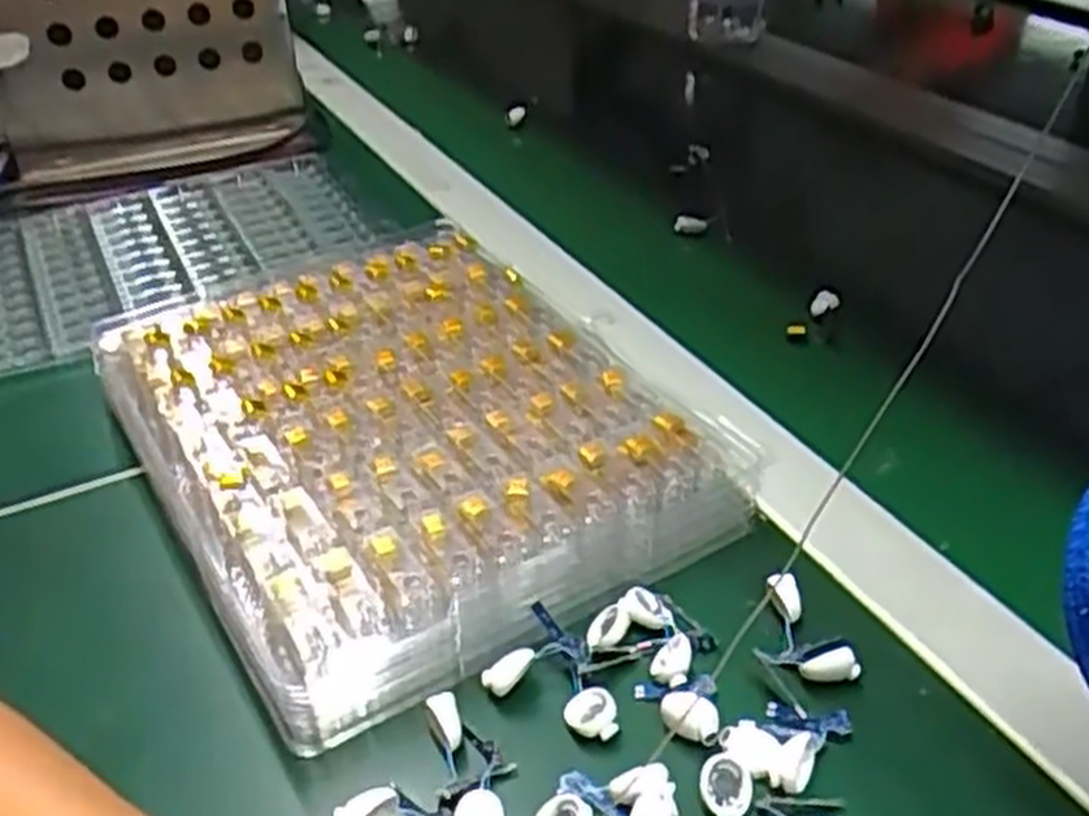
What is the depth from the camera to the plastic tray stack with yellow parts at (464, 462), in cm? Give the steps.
Edges: (249, 680), (744, 435)
True span across the view ≈ 23.5 cm
Span in pixels = √((744 − 249)² + (680 − 435)²) = 552 px
Focal length ≈ 1040 px
Depth = focal length × true span / span in pixels = 1040 × 23.5 / 552 = 44.3 cm
